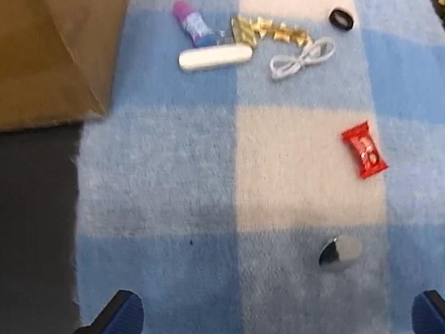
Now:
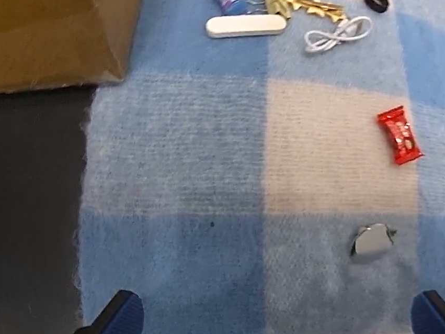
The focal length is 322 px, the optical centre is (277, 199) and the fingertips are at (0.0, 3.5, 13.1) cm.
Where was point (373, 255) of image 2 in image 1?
[343, 264]
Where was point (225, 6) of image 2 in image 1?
[195, 40]
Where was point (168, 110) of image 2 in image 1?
[147, 141]
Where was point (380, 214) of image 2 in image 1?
[349, 225]
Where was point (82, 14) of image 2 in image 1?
[63, 67]
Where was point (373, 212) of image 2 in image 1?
[341, 224]
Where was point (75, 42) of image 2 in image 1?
[60, 89]
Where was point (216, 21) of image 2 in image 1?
[187, 55]
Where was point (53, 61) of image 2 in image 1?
[43, 104]
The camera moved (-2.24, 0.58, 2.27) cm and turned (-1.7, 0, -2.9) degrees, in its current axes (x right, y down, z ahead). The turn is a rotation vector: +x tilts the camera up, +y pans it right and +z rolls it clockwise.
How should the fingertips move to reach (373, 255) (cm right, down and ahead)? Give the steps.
Match in image 1: (343, 264)
Lens distortion: too large to triangulate
Estimated depth ≈ 23.8 cm
Right of the camera ≈ 7.4 cm
Down from the camera ≈ 4.3 cm
Offset = (right, down, depth) - fingertips = (7.4, 4.3, 23.8) - (0.0, 3.5, 13.1) = (7.4, 0.8, 10.7) cm
Between the fingers? no
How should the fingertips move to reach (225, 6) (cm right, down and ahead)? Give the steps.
Match in image 1: (195, 40)
Lens distortion: too large to triangulate
Estimated depth ≈ 22.1 cm
Right of the camera ≈ -4.2 cm
Down from the camera ≈ -15.4 cm
Offset = (right, down, depth) - fingertips = (-4.2, -15.4, 22.1) - (0.0, 3.5, 13.1) = (-4.2, -18.9, 9.0) cm
Between the fingers? no
